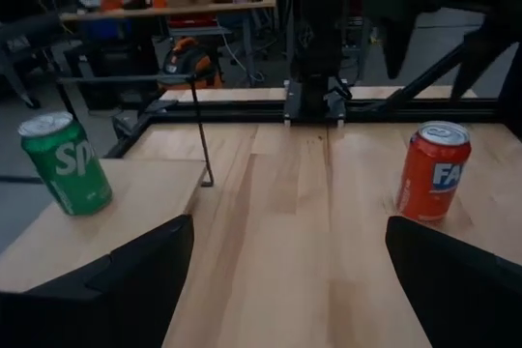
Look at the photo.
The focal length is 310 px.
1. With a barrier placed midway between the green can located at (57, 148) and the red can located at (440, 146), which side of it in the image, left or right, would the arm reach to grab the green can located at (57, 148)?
left
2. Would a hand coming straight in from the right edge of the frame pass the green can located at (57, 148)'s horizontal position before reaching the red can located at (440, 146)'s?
no
